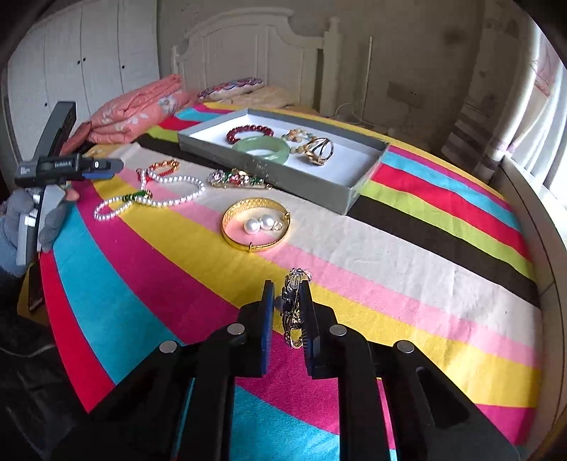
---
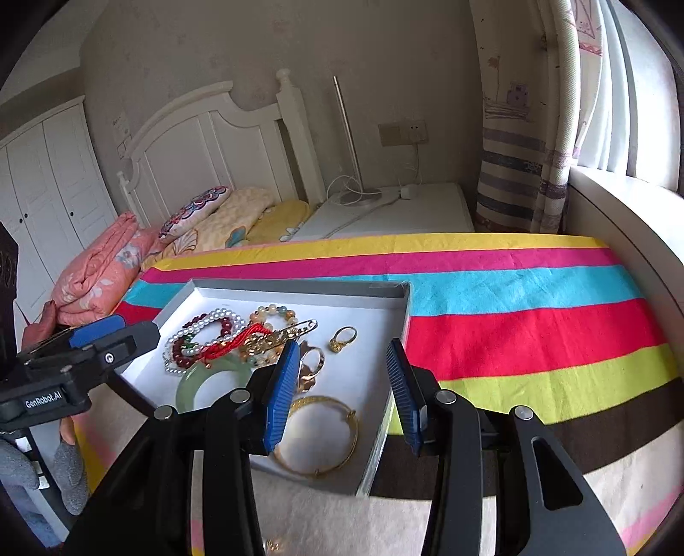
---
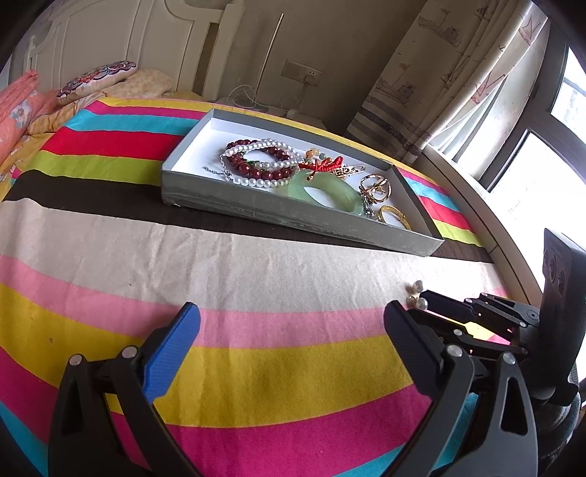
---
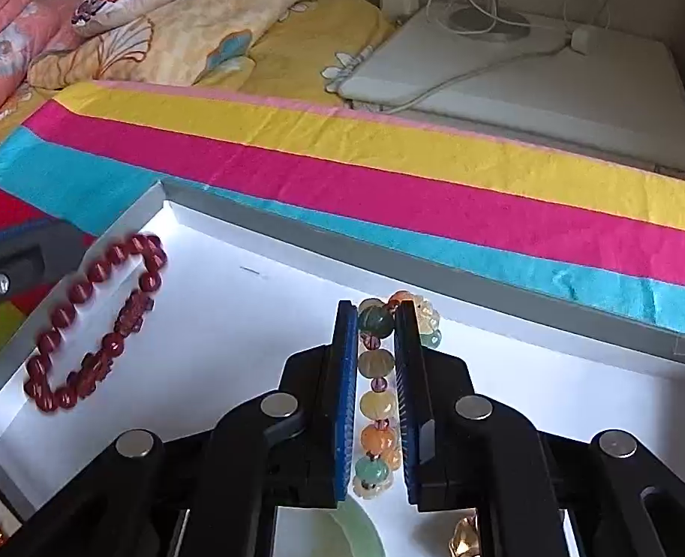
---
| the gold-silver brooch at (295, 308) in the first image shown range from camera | 11.4cm |
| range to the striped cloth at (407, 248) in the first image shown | 18.0cm |
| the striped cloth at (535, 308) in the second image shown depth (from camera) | 19.6cm |
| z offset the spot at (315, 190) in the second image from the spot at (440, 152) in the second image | 19.1cm |
